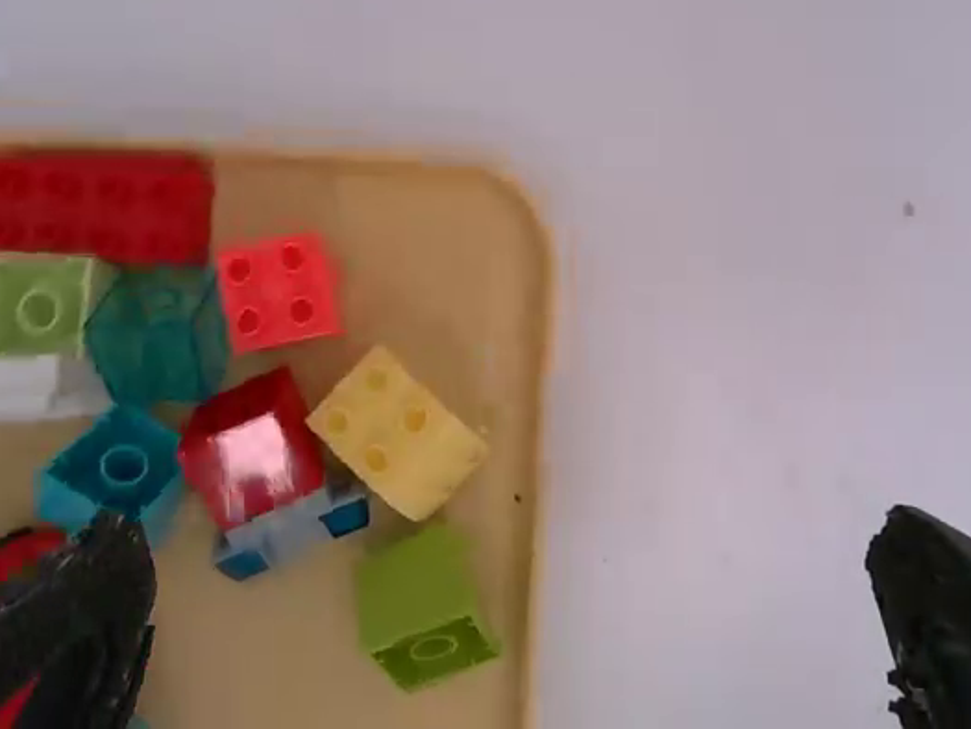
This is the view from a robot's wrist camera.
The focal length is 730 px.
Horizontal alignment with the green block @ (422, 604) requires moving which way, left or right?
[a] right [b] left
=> [b]
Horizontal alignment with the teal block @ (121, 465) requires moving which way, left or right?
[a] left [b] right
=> [a]
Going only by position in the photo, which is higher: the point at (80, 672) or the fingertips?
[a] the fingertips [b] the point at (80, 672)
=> [a]
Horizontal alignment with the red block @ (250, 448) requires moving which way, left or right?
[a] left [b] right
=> [a]
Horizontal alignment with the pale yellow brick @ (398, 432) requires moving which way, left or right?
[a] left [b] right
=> [a]
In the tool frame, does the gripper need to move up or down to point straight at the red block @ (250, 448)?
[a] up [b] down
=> [b]
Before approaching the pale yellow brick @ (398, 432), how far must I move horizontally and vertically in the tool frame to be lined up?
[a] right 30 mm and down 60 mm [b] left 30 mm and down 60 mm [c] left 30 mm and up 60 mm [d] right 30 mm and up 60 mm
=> [b]
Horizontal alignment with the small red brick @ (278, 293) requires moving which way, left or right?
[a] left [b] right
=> [a]
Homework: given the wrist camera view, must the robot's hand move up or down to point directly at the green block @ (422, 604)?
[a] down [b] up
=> [a]
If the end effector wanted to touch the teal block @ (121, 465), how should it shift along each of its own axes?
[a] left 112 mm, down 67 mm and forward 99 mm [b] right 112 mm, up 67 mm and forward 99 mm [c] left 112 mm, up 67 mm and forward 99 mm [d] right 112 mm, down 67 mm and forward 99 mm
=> [a]
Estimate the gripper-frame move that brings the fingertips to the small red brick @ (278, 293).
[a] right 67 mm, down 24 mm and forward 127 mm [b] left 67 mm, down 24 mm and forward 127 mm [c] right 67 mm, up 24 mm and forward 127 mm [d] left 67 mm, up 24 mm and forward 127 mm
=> [b]
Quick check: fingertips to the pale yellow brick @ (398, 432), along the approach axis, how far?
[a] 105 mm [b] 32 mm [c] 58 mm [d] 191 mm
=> [a]
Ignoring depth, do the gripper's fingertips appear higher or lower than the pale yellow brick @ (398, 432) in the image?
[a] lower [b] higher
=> [a]
